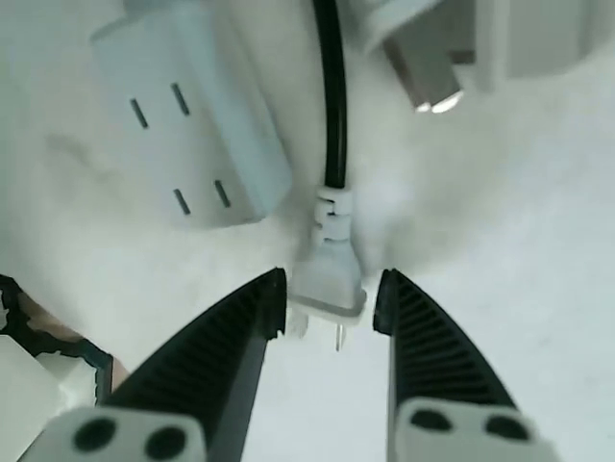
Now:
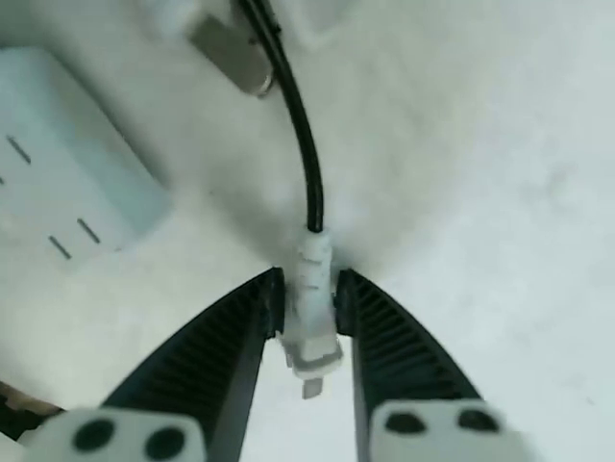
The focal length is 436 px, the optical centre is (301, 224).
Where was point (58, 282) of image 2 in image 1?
[127, 221]
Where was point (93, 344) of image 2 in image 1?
[142, 286]
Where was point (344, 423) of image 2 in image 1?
[367, 411]
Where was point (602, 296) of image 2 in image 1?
out of view
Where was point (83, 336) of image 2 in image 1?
[134, 277]
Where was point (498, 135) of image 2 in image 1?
out of view
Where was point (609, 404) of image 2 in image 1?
out of view
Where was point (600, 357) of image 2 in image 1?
out of view
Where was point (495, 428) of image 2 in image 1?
on the gripper
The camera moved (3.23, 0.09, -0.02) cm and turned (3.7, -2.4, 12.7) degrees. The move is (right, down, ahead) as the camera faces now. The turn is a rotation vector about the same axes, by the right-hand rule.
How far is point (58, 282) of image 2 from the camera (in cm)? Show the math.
Match in image 1: (127, 221)
Lens distortion: small
Corrected for the turn = (127, 221) rotated by (-3.7, 2.4, -12.7) degrees = (154, 285)
Parallax in x = 154 - 58 = 96 px
Pixels from centre = 154 - 301 = -147 px
Depth = (focal length * move right - pixels from centre * move ahead) / parallax = (436 * 3.23 - (-147) * (-0.02)) / 96 = (1408.28 - 2.94) / 96 = 1405.34 / 96 = 14.6 cm
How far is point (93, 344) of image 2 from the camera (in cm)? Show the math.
Match in image 1: (142, 286)
Lens distortion: small
Corrected for the turn = (142, 286) rotated by (-3.7, 2.4, -12.7) degrees = (181, 345)
Parallax in x = 181 - 93 = 88 px
Pixels from centre = 181 - 301 = -120 px
Depth = (focal length * move right - pixels from centre * move ahead) / parallax = (436 * 3.23 - (-120) * (-0.02)) / 88 = (1408.28 - 2.4) / 88 = 1405.88 / 88 = 16.0 cm
